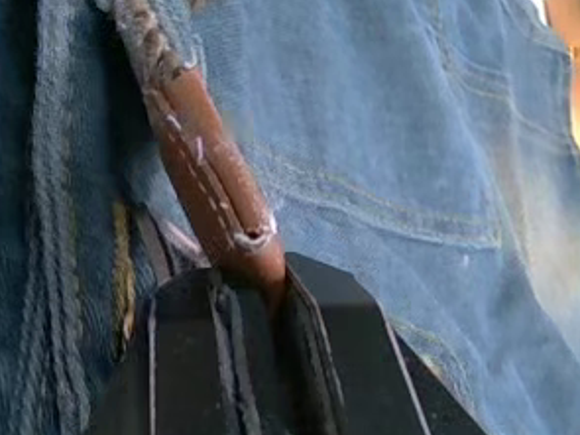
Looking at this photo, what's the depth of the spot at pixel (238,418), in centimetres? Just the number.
6.5
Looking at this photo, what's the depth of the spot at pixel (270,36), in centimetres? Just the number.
21.4
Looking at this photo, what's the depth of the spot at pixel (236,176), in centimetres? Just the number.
8.7
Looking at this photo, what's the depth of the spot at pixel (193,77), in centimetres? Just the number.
9.3
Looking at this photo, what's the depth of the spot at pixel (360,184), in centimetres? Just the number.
23.4
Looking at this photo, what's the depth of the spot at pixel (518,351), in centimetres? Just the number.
30.0
